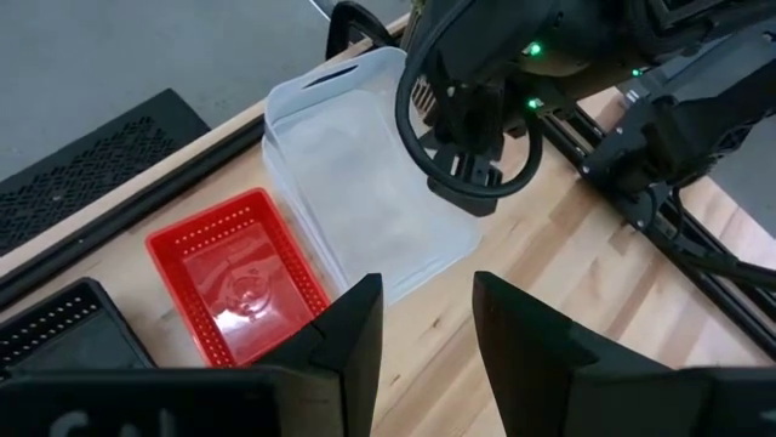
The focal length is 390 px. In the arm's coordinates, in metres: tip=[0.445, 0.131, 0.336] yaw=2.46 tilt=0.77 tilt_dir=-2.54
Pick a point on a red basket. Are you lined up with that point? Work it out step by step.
Red basket: at (244, 287)
Spot straight below the gripper: (317, 357)
Offset right in the picture ≈ -0.082 m
Offset up in the picture ≈ 0.069 m
Picture right, in the arm's axes = (cos(yaw), sin(yaw)) = (cos(2.46), sin(2.46)) = (-0.777, 0.630)
Picture up, in the arm's axes = (-sin(yaw), cos(yaw)) = (-0.630, -0.777)
Move = offset right · picture right + offset up · picture up = -0.082 · (-0.777, 0.630) + 0.069 · (-0.630, -0.777) = (0.020, -0.105) m
New position = tip + move = (0.445, 0.131) + (0.020, -0.105) = (0.465, 0.026) m
Length of the move = √(0.020² + (-0.105)²) = 0.107 m
Lined up (within 0.02 m)? 0.107 ≥ 0.02, so no
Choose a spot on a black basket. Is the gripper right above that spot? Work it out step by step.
Black basket: at (70, 333)
Spot straight below the gripper: (317, 357)
Offset right in the picture ≈ -0.230 m
Offset up in the picture ≈ 0.018 m
Picture right, in the arm's axes = (cos(yaw), sin(yaw)) = (cos(2.46), sin(2.46)) = (-0.777, 0.630)
Picture up, in the arm's axes = (-sin(yaw), cos(yaw)) = (-0.630, -0.777)
Move = offset right · picture right + offset up · picture up = -0.230 · (-0.777, 0.630) + 0.018 · (-0.630, -0.777) = (0.167, -0.159) m
New position = tip + move = (0.445, 0.131) + (0.167, -0.159) = (0.612, -0.028) m
Length of the move = √(0.167² + (-0.159)²) = 0.231 m
Lined up (within 0.02 m)? 0.231 ≥ 0.02, so no
